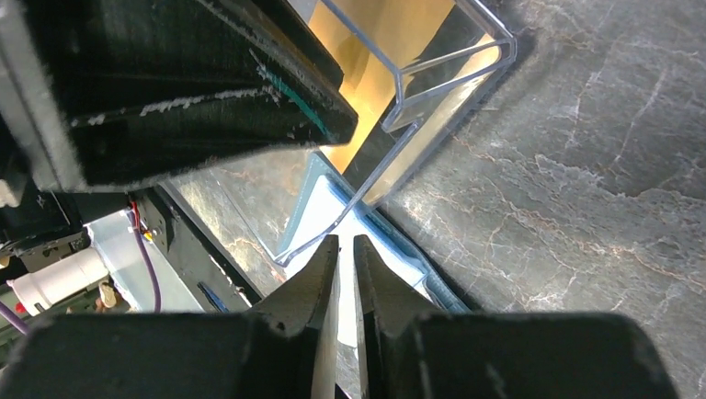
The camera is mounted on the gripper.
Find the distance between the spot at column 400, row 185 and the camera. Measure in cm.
17.8 cm from the camera.
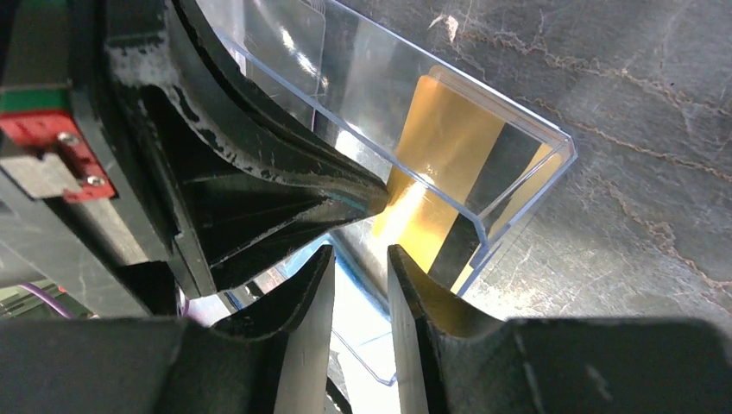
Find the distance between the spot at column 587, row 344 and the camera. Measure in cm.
3.2 cm from the camera.
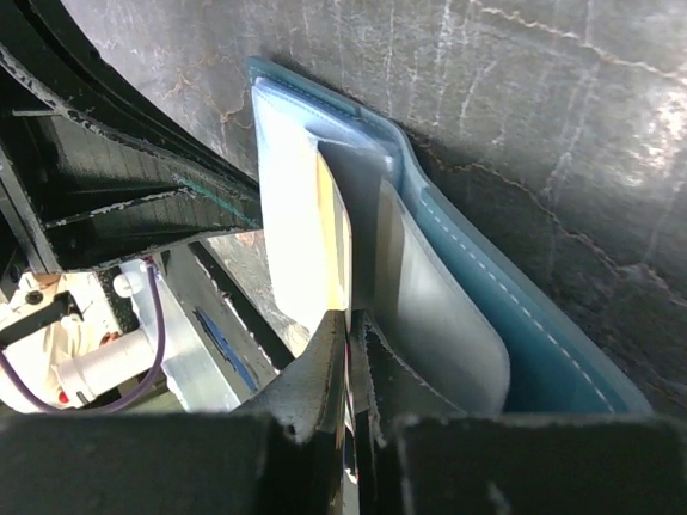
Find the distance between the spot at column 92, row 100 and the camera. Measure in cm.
16.1 cm from the camera.
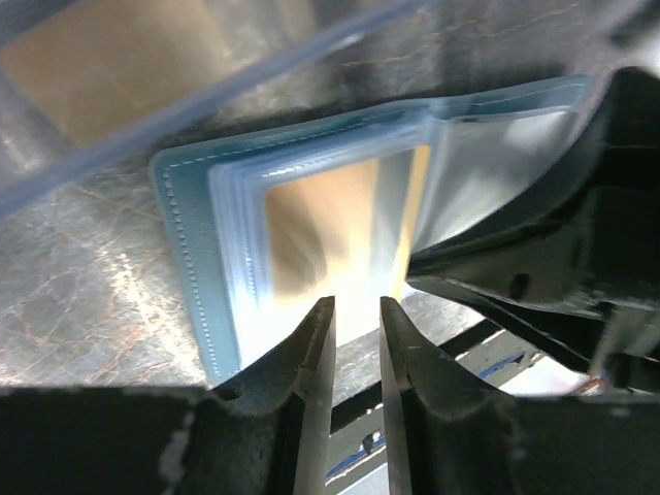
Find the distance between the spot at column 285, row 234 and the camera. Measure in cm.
14.1 cm from the camera.
